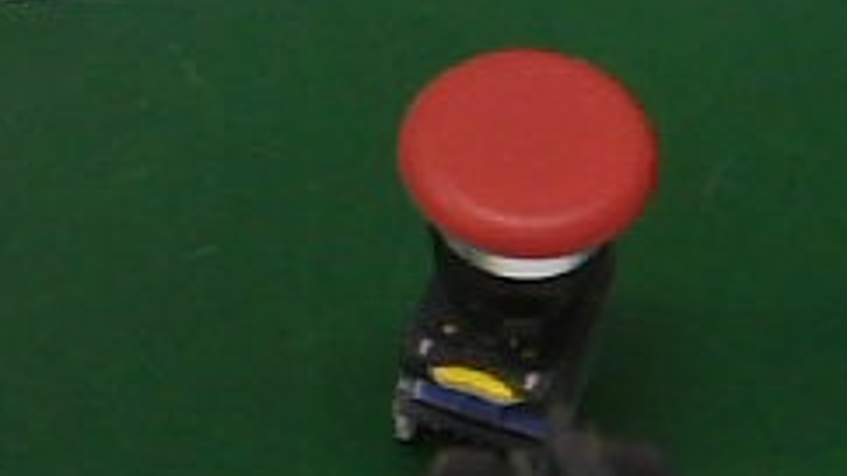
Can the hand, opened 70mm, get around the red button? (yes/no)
Yes
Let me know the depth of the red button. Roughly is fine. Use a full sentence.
The photo places the red button at a depth of 243mm.
